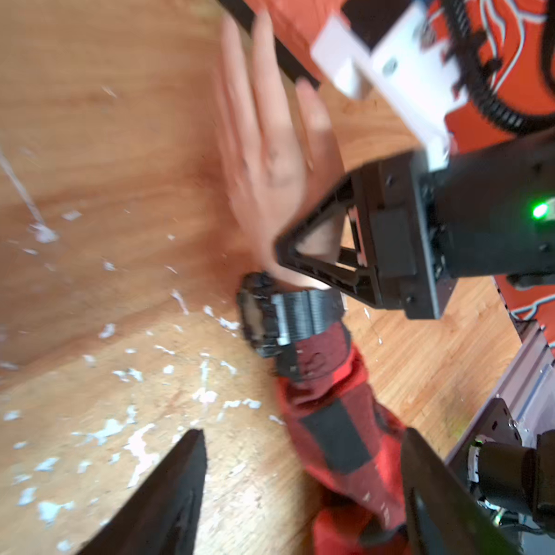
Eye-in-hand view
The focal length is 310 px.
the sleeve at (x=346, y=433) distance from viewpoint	0.215 m
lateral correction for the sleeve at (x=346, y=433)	Right
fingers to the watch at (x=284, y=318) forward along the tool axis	0.106 m
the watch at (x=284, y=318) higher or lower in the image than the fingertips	Higher
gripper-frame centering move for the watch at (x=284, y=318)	0.010 m to the left / 0.033 m down
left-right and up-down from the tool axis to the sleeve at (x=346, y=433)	0.032 m to the right / 0.105 m down
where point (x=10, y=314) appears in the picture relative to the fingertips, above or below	Above
